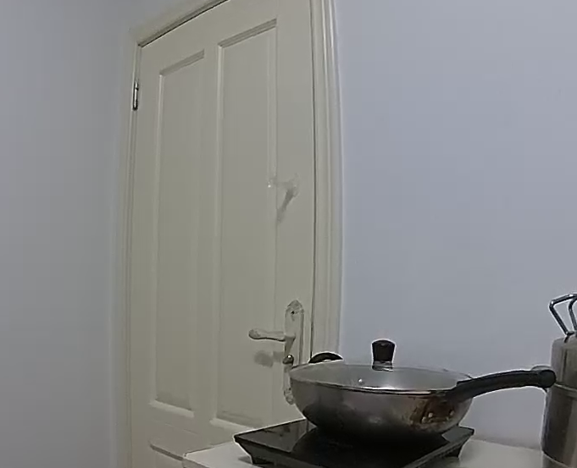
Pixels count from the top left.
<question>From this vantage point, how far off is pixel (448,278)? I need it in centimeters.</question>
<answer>105.7 cm</answer>
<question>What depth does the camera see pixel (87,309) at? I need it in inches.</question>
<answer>70.7 in</answer>
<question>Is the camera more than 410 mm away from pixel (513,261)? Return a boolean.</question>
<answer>True</answer>
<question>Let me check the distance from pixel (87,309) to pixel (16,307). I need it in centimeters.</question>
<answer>27.8 cm</answer>
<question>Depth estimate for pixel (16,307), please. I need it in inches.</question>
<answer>62.7 in</answer>
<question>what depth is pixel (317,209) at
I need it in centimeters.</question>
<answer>129.3 cm</answer>
